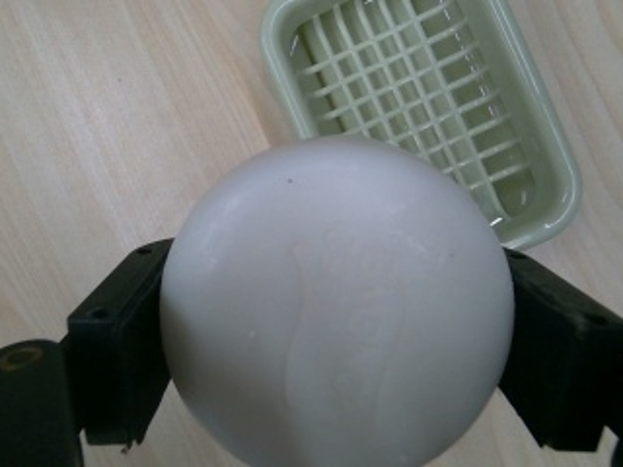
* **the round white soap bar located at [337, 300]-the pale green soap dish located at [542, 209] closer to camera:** the round white soap bar
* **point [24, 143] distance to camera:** 7 inches
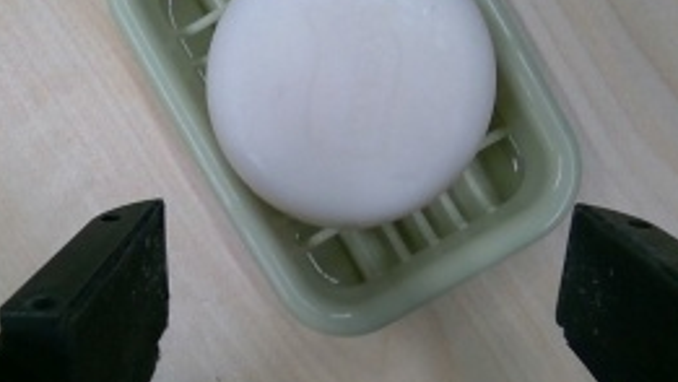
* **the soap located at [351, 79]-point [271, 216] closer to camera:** the soap located at [351, 79]
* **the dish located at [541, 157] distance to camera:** 6 inches
